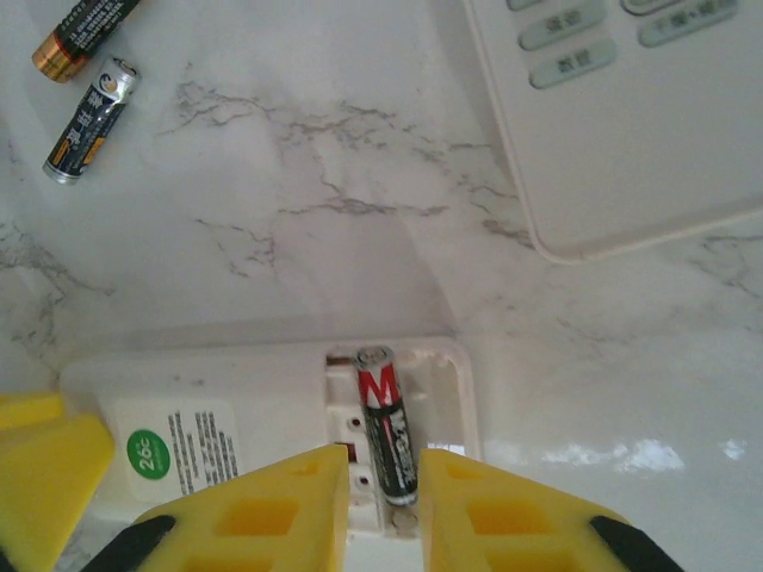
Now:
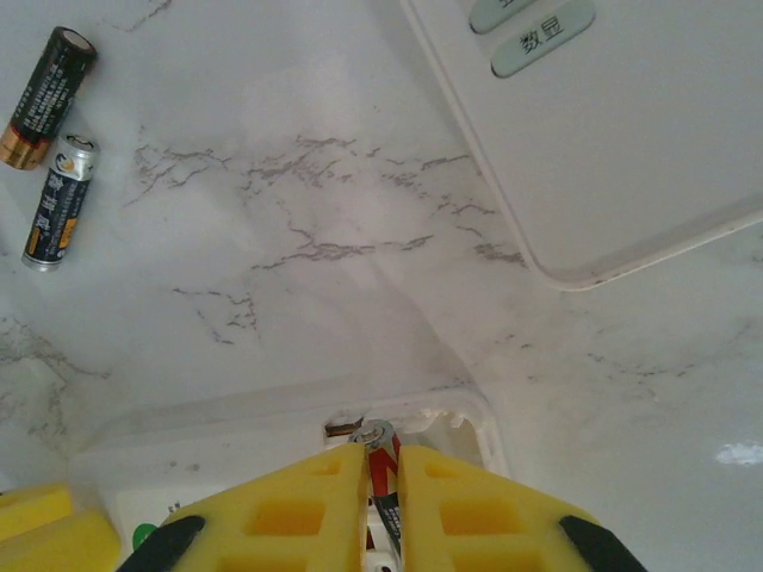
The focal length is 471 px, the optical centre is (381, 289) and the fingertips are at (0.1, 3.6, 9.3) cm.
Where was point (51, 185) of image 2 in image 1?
[90, 102]
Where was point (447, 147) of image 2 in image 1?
[474, 135]
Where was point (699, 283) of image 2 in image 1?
[649, 274]
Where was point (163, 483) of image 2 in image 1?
[166, 394]
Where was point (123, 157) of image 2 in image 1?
[164, 89]
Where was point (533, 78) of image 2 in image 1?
[562, 93]
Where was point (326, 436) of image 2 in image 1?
[326, 365]
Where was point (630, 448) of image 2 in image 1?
[577, 397]
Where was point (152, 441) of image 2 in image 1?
[157, 355]
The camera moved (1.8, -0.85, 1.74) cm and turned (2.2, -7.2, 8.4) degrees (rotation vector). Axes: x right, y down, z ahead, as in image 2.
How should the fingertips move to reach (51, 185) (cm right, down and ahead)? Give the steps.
In image 1: (90, 102)
Lens distortion: small
Without the rotation = (90, 102) rotated by (-2.2, 7.2, -8.4) degrees = (149, 171)
Parallax in x = 149 − 51 = 98 px
Pixels from centre = 149 − 381 = -232 px
Depth = (focal length × move right − pixels from centre × move ahead) ÷ parallax = (471 × 1.8 − (-232) × 1.74) ÷ 98 = (847.8 − (-403.68)) ÷ 98 = 1251.48 ÷ 98 = 12.8 cm
Right of the camera ≈ -9.1 cm
Down from the camera ≈ -2.9 cm
From the fingertips = (right, down, depth) − fingertips = (-9.1, -2.9, 12.8) − (0.1, 3.6, 9.3) = (-9.2, -6.5, 3.5) cm
If I closed now, would that point be between the fingertips? no
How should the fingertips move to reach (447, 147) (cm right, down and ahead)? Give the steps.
In image 1: (474, 135)
Lens distortion: small
Without the rotation = (474, 135) rotated by (-2.2, 7.2, -8.4) degrees = (513, 134)
Parallax in x = 513 − 447 = 66 px
Pixels from centre = 513 − 381 = 132 px
Depth = (focal length × move right − pixels from centre × move ahead) ÷ parallax = (471 × 1.8 − 132 × 1.74) ÷ 66 = (847.8 − 229.68) ÷ 66 = 618.12 ÷ 66 = 9.4 cm
Right of the camera = (x − centre x) × depth ÷ focal length = (447 − 381) × 9.4 ÷ 471 = 1.3 cm
Down from the camera = (y − centre y) × depth ÷ focal length = (147 − 289) × 9.4 ÷ 471 = -2.8 cm
From the fingertips = (right, down, depth) − fingertips = (1.3, -2.8, 9.4) − (0.1, 3.6, 9.3) = (1.2, -6.4, 0.1) cm
If I closed now, would that point be between the fingertips? no
